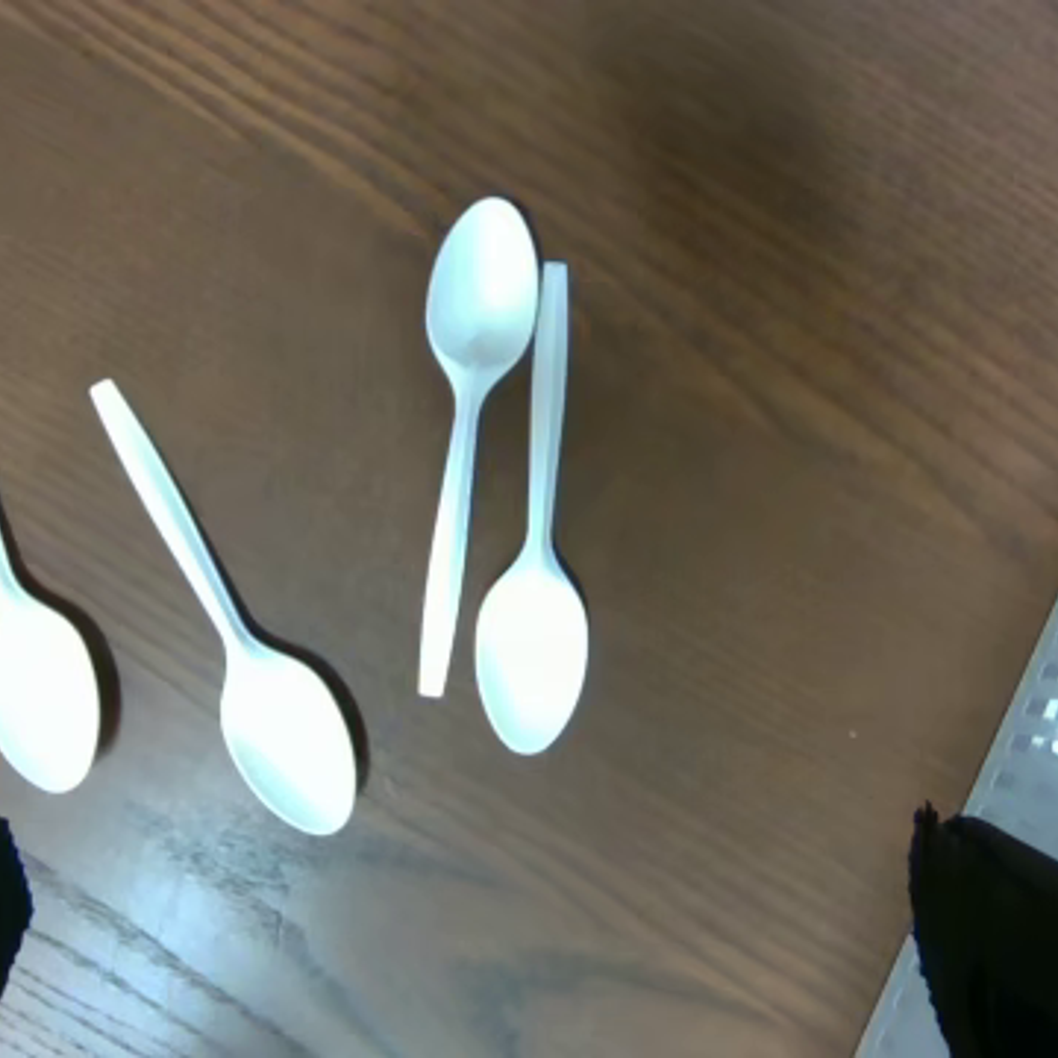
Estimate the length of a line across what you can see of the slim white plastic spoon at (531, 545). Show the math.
Physical size ≈ 13.6 cm
Edges: (531, 354), (531, 753)
Size in pixels = 753 - 354 = 399 px
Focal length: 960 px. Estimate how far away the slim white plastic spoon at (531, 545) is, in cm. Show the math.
Depth = focal length * physical size / size in pixels = 960 * 13.6 / 399 = 32.7 cm
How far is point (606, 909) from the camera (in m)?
0.323
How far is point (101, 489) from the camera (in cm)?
32.3
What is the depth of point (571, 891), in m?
0.322
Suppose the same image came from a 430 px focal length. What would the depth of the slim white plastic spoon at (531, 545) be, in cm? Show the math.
Depth = focal length * physical size / size in pixels = 430 * 13.6 / 399 = 14.7 cm
